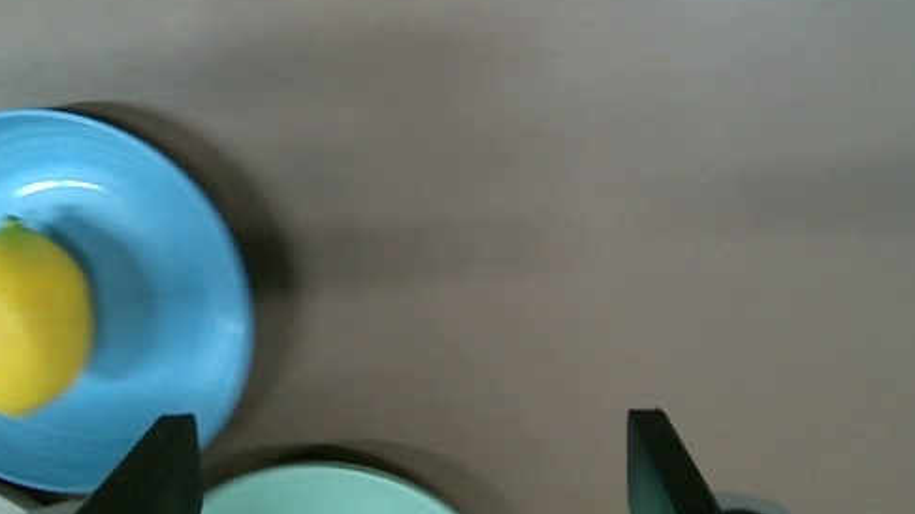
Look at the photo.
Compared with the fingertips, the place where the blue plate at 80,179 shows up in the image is higher.
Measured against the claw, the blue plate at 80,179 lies left.
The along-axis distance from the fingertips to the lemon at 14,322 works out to 14.8 centimeters.
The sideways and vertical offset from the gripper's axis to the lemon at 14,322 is 18.2 centimeters left and 3.0 centimeters down.
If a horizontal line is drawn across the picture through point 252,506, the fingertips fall above it.
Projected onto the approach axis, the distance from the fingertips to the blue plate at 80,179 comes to 19.2 centimeters.
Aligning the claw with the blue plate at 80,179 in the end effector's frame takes 17.3 centimeters left and 2.6 centimeters up.
